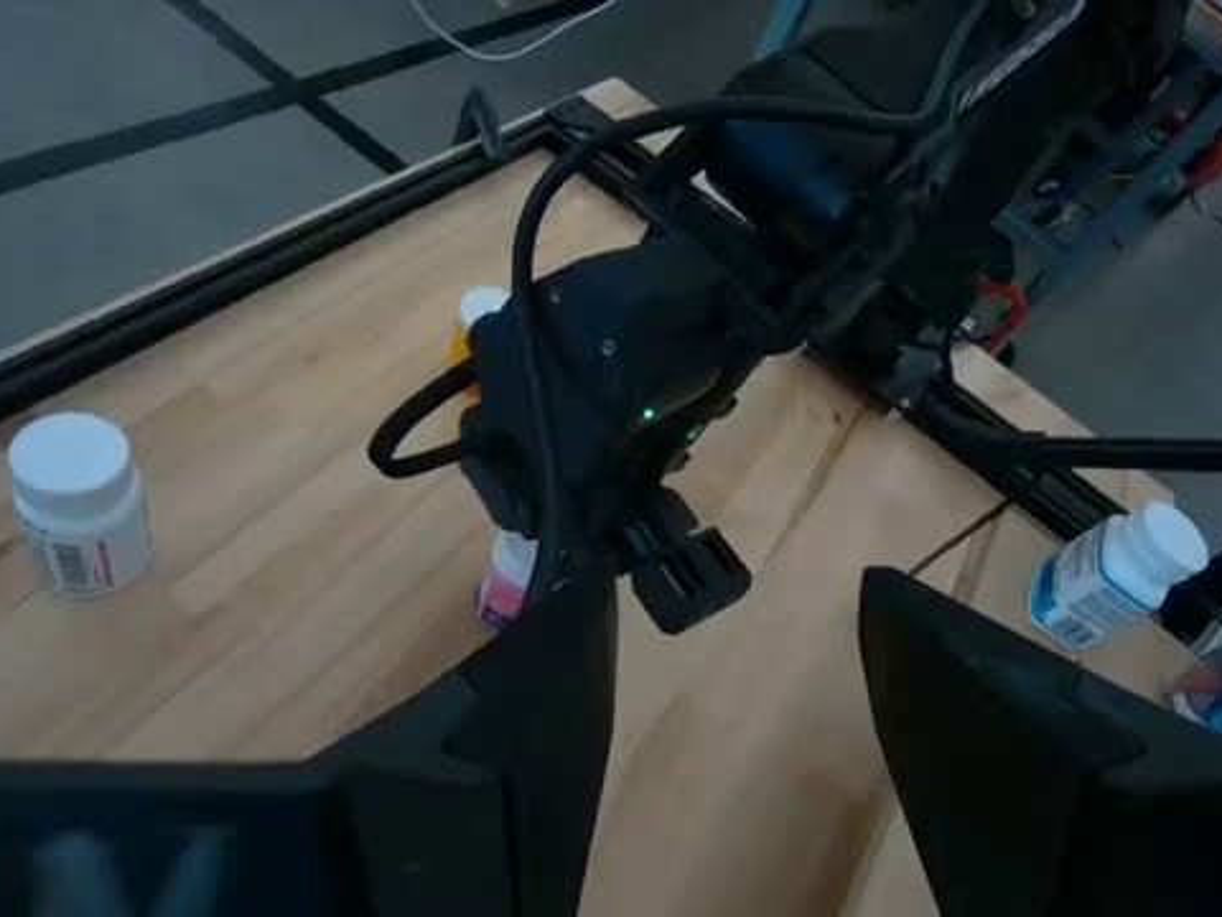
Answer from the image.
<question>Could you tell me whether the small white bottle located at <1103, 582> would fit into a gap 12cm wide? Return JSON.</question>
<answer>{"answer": true}</answer>
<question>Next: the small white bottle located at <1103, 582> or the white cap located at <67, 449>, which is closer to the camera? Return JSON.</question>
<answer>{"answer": "white cap"}</answer>
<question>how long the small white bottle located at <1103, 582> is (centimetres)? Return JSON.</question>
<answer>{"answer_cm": 9.5}</answer>
